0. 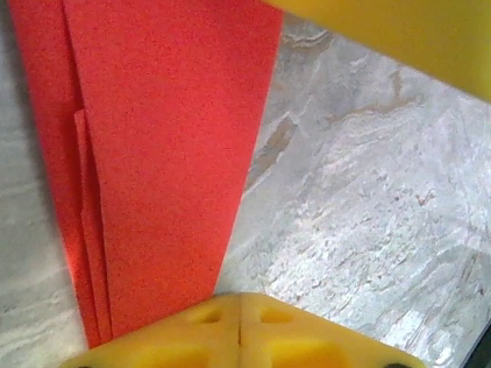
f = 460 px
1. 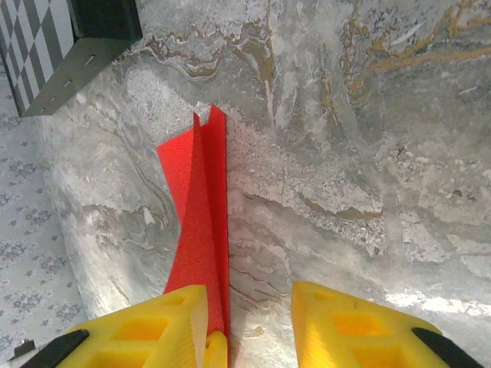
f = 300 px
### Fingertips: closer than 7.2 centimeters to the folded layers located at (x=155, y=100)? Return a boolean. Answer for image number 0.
True

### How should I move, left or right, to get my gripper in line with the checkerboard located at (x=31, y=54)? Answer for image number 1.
My answer: left.

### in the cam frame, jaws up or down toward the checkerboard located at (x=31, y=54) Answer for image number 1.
In the picture, up.

